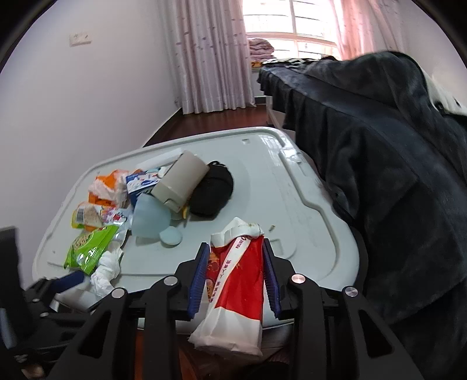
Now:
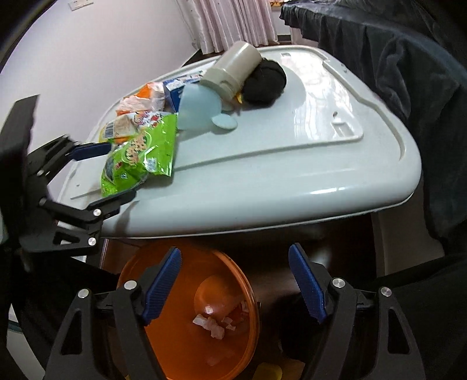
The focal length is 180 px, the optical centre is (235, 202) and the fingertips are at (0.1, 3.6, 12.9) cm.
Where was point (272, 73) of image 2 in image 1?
[218, 183]
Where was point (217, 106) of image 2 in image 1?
[166, 218]
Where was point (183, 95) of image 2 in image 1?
[136, 205]
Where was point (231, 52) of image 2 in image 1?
[178, 166]
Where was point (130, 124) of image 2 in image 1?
[96, 217]
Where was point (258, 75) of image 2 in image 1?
[204, 186]
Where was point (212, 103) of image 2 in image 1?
[161, 216]
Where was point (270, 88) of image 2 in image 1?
[214, 201]
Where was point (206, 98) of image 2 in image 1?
[155, 210]
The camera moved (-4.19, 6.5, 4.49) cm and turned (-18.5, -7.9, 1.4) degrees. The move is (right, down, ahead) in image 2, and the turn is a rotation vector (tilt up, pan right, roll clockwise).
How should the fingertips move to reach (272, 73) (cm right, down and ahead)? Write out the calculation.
Same point in image 1: (218, 183)
Lens distortion: too large to triangulate
Depth ≈ 19.2 cm
Right of the camera ≈ 4.9 cm
Down from the camera ≈ -17.3 cm
Offset = (right, down, depth) - fingertips = (4.9, -17.3, 19.2) - (0.1, 3.6, 12.9) = (4.8, -20.9, 6.3) cm
Between the fingers? no
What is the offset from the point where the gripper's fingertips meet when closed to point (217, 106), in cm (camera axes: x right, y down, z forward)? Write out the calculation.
Same point in image 1: (166, 218)
Lens distortion: too large to triangulate
Depth ≈ 19.0 cm
Right of the camera ≈ -2.2 cm
Down from the camera ≈ -11.3 cm
Offset = (right, down, depth) - fingertips = (-2.2, -11.3, 19.0) - (0.1, 3.6, 12.9) = (-2.3, -14.9, 6.1) cm
Between the fingers? no
